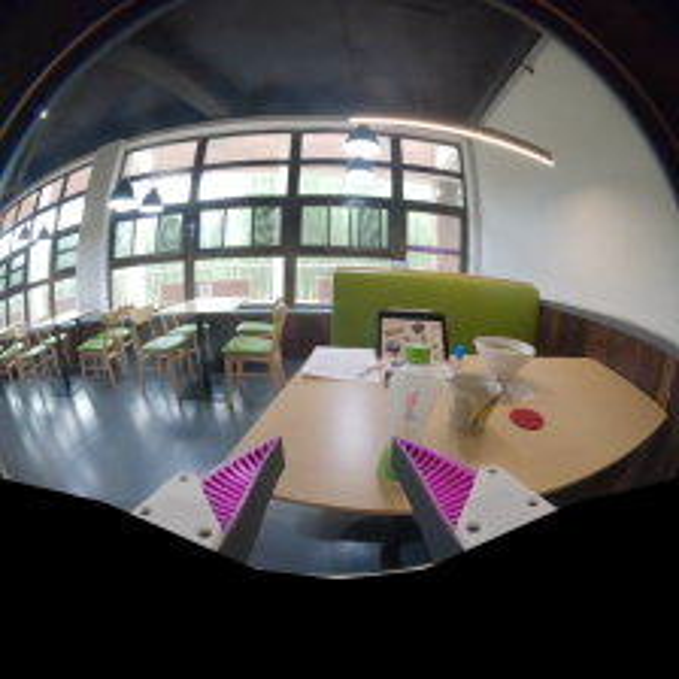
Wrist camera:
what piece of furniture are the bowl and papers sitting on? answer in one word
table
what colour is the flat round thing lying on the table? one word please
red
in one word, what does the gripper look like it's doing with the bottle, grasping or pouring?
grasping
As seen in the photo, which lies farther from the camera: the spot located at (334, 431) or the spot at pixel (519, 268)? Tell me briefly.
The spot at pixel (519, 268) is farther.
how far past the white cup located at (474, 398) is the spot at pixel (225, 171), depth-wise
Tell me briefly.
Roughly 2.28 metres farther from the camera.
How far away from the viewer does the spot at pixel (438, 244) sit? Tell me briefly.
3.12 metres from the camera.
